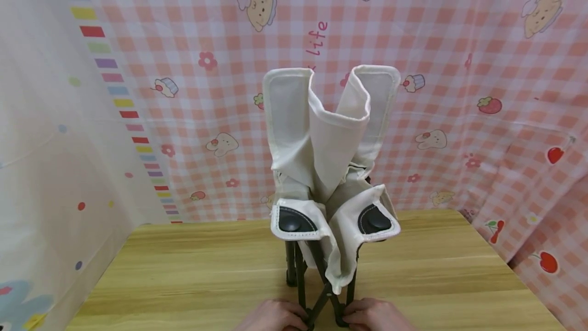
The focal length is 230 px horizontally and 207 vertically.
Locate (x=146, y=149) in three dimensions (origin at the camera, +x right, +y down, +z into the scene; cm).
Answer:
(-35.1, -4.1, 53.9)

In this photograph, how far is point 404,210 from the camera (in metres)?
0.72

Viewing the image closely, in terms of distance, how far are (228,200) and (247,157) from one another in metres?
0.17

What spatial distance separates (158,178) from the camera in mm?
599

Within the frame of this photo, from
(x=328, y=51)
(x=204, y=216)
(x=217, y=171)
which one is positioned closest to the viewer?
(x=328, y=51)

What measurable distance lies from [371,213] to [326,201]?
0.344 feet

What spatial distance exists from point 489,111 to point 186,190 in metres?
0.76

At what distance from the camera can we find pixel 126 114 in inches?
18.99

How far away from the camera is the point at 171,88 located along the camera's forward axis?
45.5 cm

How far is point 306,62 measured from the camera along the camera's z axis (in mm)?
443

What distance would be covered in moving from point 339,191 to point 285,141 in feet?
0.39

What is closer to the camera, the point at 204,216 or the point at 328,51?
the point at 328,51

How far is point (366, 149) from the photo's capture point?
0.32 meters

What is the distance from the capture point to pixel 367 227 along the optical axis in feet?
0.84

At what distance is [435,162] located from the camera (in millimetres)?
616

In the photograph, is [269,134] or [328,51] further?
[328,51]

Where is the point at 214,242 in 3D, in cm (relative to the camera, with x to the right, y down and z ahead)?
(-23.4, 24.6, 66.0)

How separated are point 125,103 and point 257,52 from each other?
297 mm

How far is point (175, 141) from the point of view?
1.715ft

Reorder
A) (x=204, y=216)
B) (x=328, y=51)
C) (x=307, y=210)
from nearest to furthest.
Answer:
1. (x=307, y=210)
2. (x=328, y=51)
3. (x=204, y=216)

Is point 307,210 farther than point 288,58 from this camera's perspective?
No

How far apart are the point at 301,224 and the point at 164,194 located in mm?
525

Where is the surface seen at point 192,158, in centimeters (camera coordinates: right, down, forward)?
(-24.6, -1.8, 54.7)
